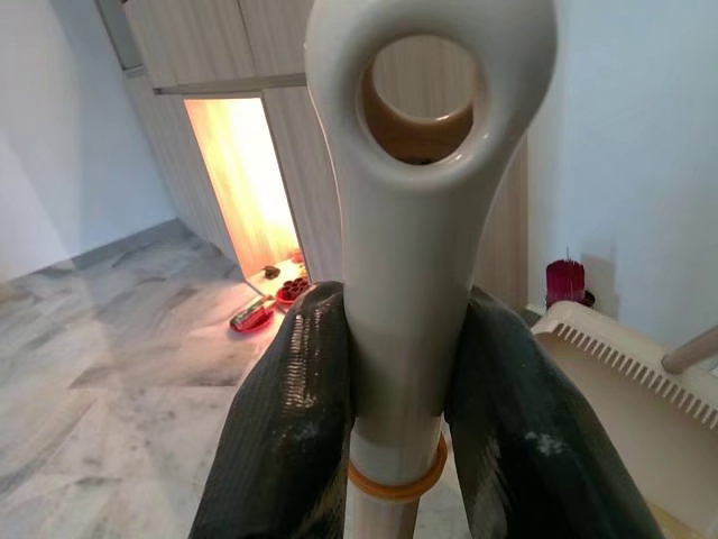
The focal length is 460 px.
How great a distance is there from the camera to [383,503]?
105 mm

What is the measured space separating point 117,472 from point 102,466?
0.180ft

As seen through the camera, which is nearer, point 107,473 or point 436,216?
point 436,216

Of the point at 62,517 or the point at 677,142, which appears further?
the point at 62,517

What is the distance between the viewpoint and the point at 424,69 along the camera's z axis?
0.80 metres

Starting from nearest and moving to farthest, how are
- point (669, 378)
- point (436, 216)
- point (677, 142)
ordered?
point (436, 216) → point (669, 378) → point (677, 142)

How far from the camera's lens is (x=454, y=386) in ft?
0.27

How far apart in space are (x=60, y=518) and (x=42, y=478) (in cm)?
16.0

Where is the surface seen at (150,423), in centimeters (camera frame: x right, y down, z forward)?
(-55.6, 40.8, 118.8)

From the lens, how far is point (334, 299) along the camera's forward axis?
0.259 feet

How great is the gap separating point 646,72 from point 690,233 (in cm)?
29.3

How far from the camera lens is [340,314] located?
0.08m

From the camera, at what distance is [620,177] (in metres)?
0.87

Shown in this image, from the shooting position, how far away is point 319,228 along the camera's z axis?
105.2 centimetres

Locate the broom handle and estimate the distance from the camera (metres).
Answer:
(417, 215), 0.061 metres

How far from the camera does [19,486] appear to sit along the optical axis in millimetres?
1084

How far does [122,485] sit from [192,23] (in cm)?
112.2

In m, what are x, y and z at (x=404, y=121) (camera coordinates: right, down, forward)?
(0.006, -0.023, 0.071)
